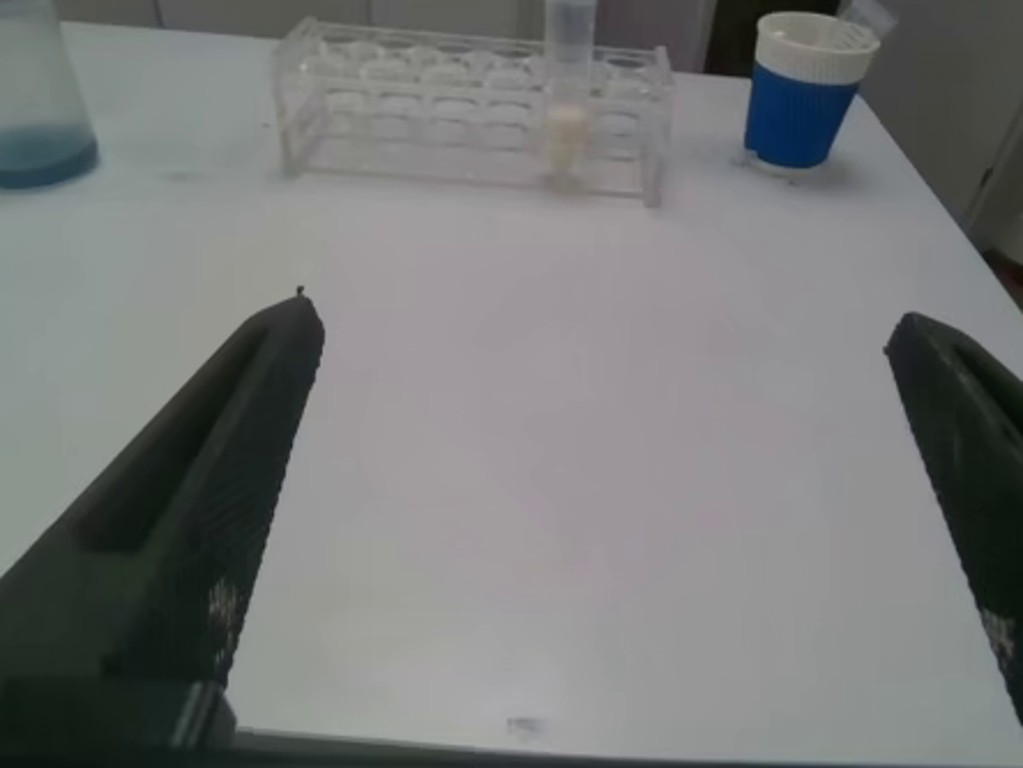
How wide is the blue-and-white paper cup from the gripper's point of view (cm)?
About 6.2 cm.

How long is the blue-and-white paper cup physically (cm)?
About 10.1 cm.

